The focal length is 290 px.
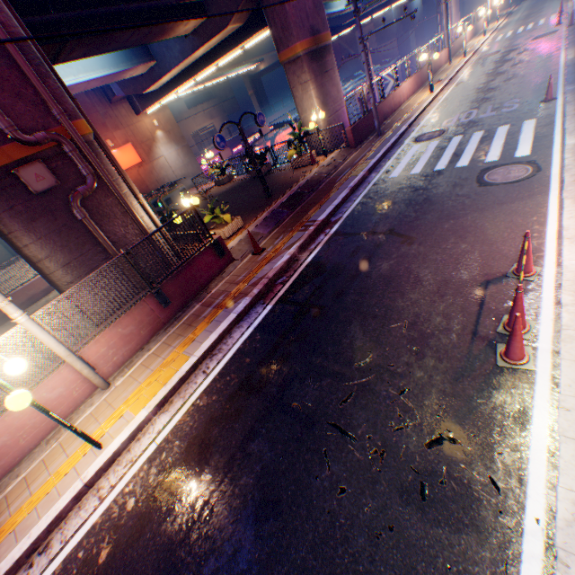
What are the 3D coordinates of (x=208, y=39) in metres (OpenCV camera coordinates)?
(-4.08, -12.85, 14.92)

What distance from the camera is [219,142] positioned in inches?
426

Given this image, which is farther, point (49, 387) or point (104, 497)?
point (49, 387)

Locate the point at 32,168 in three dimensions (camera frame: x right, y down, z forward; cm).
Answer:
(-582, -272, 657)

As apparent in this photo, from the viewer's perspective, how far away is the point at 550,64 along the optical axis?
1437 centimetres

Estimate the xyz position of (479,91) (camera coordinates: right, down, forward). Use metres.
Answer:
(10.29, -10.53, 15.42)

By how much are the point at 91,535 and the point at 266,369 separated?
11.7 ft

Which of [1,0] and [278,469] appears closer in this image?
[278,469]

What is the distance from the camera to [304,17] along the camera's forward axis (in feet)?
43.6

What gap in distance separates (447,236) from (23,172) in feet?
32.1

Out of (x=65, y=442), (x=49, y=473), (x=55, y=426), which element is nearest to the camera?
(x=49, y=473)

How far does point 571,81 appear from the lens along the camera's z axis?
449 inches

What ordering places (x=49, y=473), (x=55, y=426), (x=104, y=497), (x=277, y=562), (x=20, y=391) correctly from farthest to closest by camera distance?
1. (x=55, y=426)
2. (x=49, y=473)
3. (x=104, y=497)
4. (x=20, y=391)
5. (x=277, y=562)

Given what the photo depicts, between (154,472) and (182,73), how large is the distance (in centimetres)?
2265

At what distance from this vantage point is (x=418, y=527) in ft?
10.0

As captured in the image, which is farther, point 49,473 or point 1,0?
point 1,0

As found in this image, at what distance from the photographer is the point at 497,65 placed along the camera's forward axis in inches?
734

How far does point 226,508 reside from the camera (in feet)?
12.8

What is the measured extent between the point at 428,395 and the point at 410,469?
103 centimetres

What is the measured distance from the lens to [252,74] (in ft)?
158

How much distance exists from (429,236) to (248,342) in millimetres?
5010

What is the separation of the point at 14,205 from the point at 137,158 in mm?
20842

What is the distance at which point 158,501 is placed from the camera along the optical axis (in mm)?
4348
